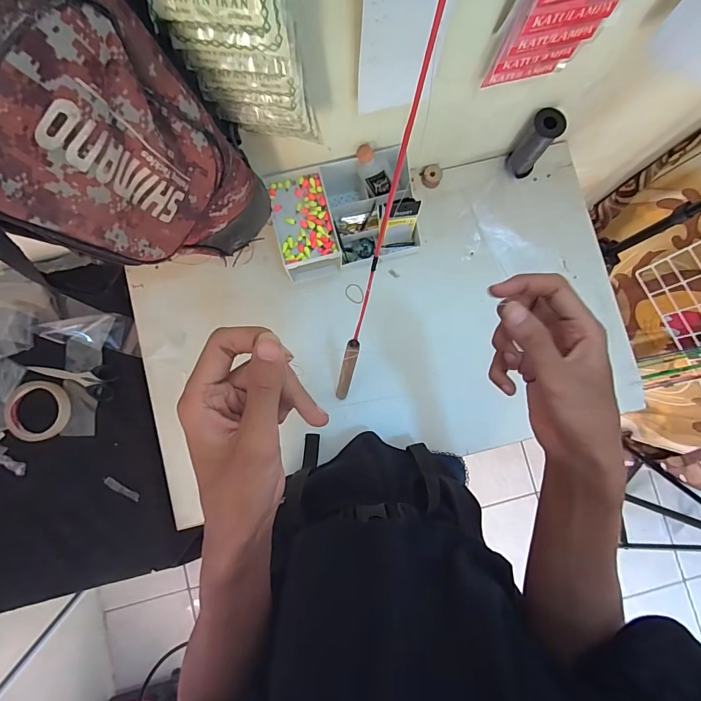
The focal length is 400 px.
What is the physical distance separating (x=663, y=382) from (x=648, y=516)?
2.177 feet

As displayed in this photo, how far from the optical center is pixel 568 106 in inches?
24.04

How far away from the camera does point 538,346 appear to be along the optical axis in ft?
0.844

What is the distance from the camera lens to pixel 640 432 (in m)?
1.167

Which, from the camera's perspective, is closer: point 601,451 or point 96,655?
point 601,451

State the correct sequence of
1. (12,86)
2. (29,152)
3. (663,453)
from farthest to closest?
(663,453)
(29,152)
(12,86)

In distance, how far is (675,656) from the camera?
27.8 centimetres

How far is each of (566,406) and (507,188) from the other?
1.891 feet

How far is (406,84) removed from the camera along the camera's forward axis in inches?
21.30

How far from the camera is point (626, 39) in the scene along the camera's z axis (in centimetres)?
50.5

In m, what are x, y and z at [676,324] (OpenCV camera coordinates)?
(0.757, -0.060, 0.923)

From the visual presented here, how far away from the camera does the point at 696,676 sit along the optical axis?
0.861ft

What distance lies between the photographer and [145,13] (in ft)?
0.965

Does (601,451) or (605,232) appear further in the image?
(605,232)

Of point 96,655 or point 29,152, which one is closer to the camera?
point 29,152

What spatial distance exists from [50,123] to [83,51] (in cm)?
4.7

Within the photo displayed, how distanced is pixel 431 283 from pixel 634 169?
683mm

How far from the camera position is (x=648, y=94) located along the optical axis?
632mm

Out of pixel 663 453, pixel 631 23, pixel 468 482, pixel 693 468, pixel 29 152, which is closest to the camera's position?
pixel 29 152

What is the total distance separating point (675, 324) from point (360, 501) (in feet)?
2.998

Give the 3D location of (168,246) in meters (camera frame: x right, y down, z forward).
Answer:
(-0.184, -0.105, 0.400)

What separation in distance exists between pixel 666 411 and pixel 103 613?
173.6cm

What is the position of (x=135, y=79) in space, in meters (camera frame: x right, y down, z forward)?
(-0.148, -0.186, 0.272)
